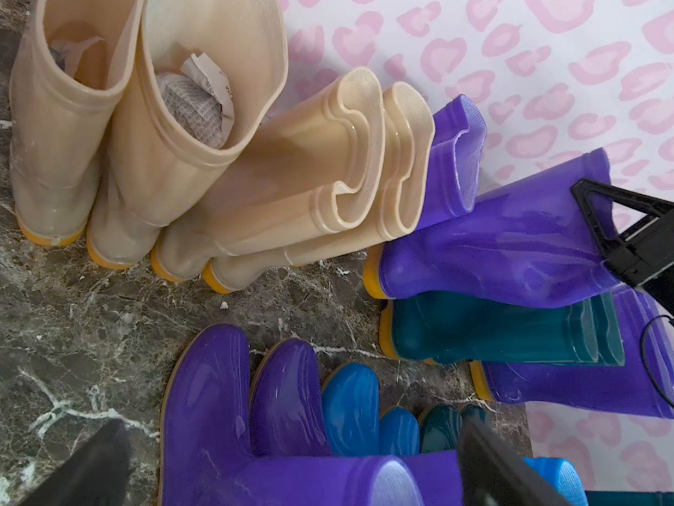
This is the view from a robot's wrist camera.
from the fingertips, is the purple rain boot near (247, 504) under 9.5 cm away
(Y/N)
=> N
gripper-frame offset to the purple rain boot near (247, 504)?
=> left 2.9 cm, down 16.8 cm, forward 7.4 cm
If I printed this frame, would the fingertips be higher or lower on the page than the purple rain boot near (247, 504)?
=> higher
